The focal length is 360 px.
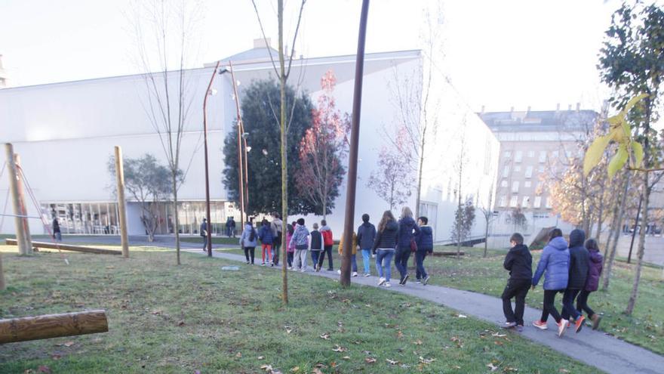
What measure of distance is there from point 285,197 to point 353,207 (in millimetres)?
2533

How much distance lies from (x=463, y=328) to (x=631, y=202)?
1906cm

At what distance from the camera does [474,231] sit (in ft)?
147

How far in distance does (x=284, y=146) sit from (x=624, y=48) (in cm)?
610

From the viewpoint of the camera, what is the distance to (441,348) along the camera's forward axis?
16.3 feet

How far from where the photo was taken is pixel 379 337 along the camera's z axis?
5258 mm

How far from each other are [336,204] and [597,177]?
18166mm

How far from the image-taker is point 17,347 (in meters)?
4.44

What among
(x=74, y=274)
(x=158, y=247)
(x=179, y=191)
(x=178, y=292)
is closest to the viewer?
(x=178, y=292)

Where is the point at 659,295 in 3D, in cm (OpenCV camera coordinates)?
(1037, 344, 1149)

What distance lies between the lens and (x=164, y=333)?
5.08 metres

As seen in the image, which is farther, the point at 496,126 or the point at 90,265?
the point at 496,126

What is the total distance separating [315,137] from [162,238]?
1899cm

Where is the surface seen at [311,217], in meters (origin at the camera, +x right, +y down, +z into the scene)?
(-1.63, 2.43, 28.59)

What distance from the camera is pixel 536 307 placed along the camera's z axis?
25.5ft

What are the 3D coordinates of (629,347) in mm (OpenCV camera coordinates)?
(4602, 2473, 5617)

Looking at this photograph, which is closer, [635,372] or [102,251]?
[635,372]

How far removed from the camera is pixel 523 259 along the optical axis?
5848 mm

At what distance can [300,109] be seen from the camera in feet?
84.9

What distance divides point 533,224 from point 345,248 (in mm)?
42766

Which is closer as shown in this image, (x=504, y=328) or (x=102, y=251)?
(x=504, y=328)

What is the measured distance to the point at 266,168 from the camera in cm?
2473

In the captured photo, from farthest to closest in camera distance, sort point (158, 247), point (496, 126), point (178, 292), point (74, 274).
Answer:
1. point (496, 126)
2. point (158, 247)
3. point (74, 274)
4. point (178, 292)
